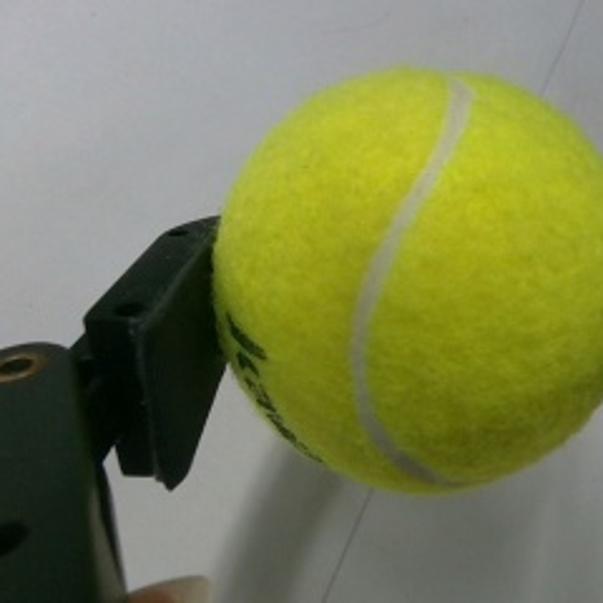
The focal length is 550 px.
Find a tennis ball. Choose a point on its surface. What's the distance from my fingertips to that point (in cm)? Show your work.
Where the fingertips would meet: at (403, 278), depth ≈ 10.8 cm
Tennis ball: at (428, 260), depth ≈ 5.6 cm
Ahead = object depth - fingertip depth = 5.6 - 10.8 = -5.2 cm
Right of the fingertips ≈ 0.0 cm
Down from the fingertips ≈ 0.0 cm
Total distance = sqrt(ahead^2 + right^2 + down^2) = sqrt((-5.2)^2 + 0.0^2 + 0.0^2) = 5.2 cm
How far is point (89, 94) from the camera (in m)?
0.192
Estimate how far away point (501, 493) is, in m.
0.148
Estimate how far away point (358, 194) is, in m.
0.058
